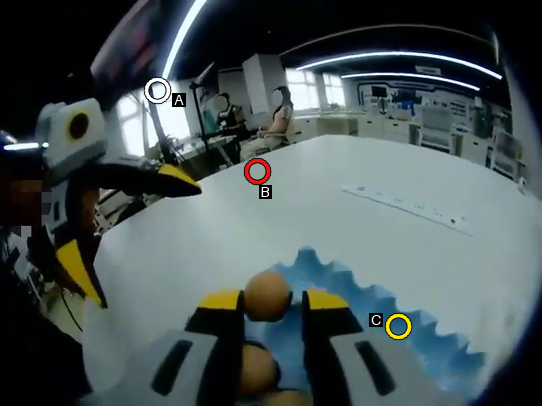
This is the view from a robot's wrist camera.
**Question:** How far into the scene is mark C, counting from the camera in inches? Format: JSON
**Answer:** {"answer_in": 3.4}

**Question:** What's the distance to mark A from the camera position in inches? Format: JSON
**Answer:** {"answer_in": 108.5}

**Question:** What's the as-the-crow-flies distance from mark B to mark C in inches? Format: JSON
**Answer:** {"answer_in": 19.9}

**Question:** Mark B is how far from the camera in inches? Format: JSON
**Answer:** {"answer_in": 20.7}

